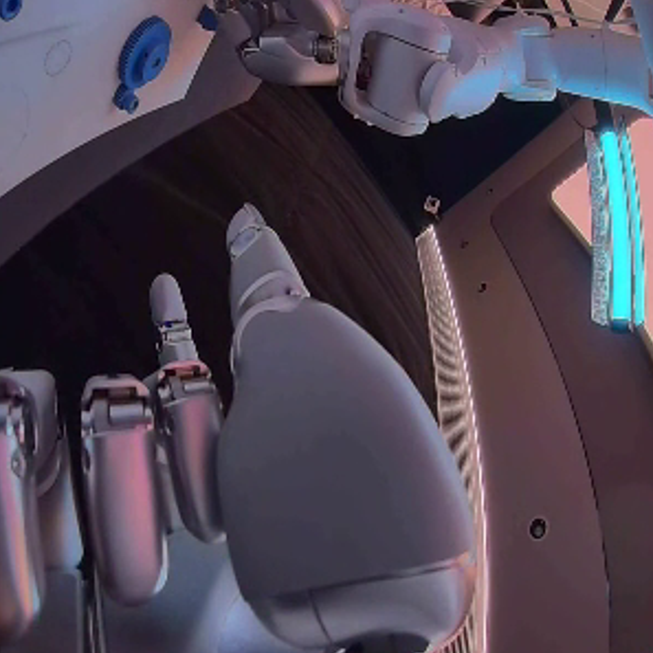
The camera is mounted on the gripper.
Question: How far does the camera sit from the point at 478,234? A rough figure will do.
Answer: 8 feet

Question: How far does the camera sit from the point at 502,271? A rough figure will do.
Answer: 7 feet

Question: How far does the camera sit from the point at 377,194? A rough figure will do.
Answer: 9 feet

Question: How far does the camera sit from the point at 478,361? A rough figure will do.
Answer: 6 feet

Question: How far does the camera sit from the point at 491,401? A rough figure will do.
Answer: 5 feet

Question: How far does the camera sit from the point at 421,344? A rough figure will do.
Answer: 7 feet

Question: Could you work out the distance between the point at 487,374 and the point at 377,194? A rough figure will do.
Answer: 5 feet

